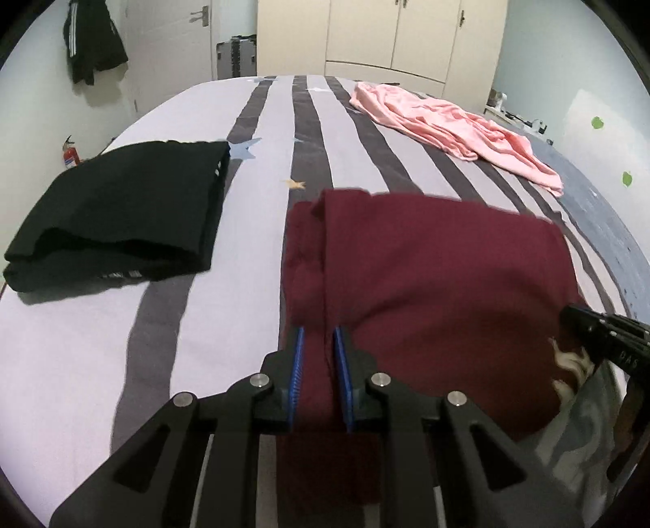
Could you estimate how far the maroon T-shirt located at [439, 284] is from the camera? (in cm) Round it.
13
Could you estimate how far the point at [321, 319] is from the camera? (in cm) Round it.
12
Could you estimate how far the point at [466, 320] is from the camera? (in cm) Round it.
12
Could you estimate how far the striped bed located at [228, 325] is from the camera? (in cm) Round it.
14
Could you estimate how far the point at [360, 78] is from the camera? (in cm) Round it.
117
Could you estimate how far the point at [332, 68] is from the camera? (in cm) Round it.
111
